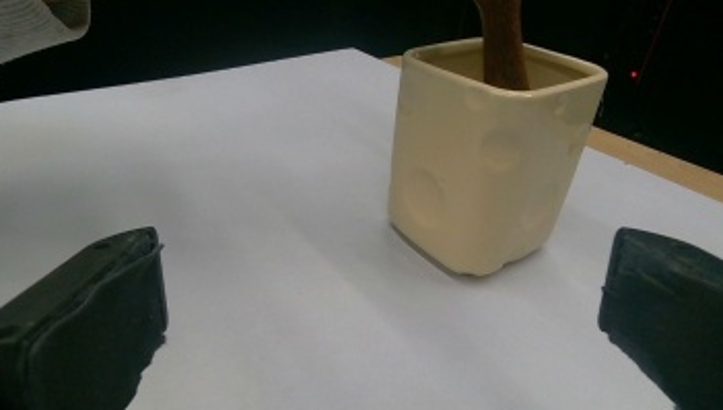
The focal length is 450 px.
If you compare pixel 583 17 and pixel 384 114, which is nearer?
pixel 384 114

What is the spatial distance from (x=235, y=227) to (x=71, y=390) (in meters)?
0.230

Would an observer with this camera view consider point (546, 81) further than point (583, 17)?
No

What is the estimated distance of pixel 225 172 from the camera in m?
0.343

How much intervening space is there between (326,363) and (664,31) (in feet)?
6.365

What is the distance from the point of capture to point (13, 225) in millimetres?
274

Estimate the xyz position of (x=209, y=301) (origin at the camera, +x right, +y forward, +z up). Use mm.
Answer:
(-80, 232, -51)

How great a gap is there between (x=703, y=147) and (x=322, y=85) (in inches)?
56.82

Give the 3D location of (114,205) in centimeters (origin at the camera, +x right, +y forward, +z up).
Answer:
(-16.9, 29.9, 0.0)

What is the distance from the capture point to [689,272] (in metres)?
0.070

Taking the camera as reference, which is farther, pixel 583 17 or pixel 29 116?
pixel 583 17

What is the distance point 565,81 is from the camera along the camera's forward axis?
0.244 m

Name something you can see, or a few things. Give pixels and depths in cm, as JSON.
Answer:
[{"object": "cup", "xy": [478, 159], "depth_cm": 21.0}, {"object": "handle", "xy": [505, 27], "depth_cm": 22.5}]

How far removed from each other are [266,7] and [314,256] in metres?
0.546

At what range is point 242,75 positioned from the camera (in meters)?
0.525

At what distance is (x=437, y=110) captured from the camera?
22.0 centimetres

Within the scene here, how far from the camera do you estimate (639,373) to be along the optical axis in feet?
0.686

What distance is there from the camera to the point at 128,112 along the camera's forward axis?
422 mm
